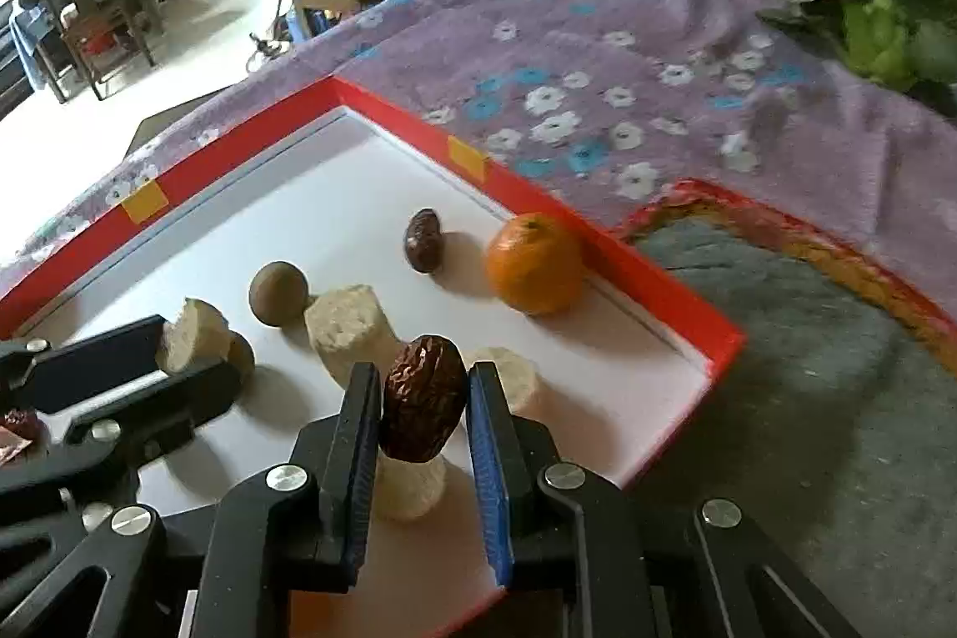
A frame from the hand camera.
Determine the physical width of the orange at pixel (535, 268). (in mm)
31 millimeters
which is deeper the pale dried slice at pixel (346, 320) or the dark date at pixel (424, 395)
the pale dried slice
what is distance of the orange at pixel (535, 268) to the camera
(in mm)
160 millimeters
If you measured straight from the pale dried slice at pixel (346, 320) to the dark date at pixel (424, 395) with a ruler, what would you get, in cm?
5.6 centimeters
